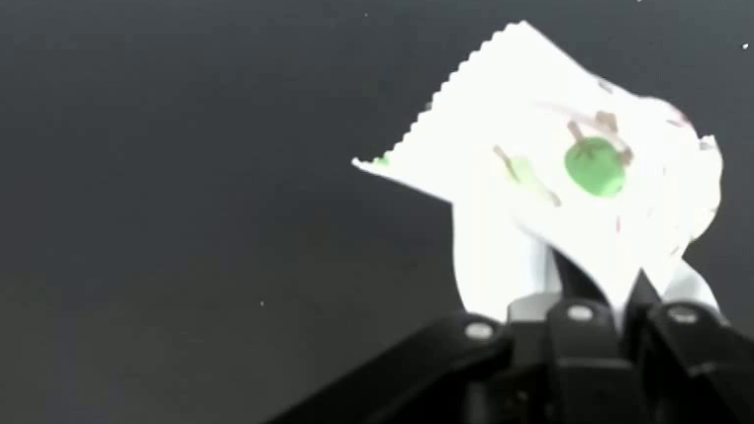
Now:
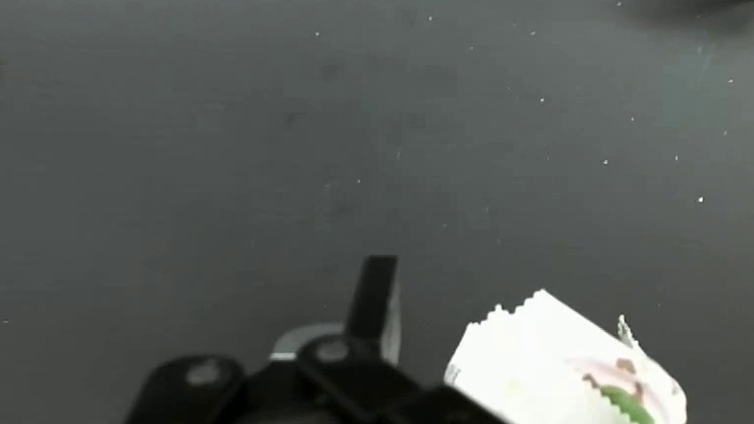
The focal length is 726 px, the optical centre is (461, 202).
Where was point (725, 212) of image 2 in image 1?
out of view
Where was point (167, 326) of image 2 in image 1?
[163, 174]
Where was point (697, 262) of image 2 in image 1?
[738, 120]
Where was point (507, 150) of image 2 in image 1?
out of view
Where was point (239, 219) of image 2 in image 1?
[238, 57]
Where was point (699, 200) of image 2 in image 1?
[743, 48]
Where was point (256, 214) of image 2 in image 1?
[256, 52]
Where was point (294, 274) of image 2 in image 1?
[297, 120]
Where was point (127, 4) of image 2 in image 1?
out of view
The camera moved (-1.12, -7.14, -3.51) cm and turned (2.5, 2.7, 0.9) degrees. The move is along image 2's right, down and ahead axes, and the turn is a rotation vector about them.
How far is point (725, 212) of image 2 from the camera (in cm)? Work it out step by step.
Same point in image 1: out of view, so can't triangulate
Estimated depth ≈ 47.1 cm
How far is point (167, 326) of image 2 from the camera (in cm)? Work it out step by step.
Same point in image 1: (163, 174)
Lens distortion: small
Corrected for the turn = (163, 174) rotated by (-2.5, -2.7, -0.9) degrees = (122, 210)
Disparity in y = 210 - 326 = -116 px
Pixels from centre = 210 - 202 = 8 px
Depth = (focal length · move down - pixels from centre · move ahead) / disparity = (726 · (-7.14) - 8 · (-3.51)) / (-116) = (-5183.64 - (-28.08)) / (-116) = -5155.56 / (-116) = 44.4 cm
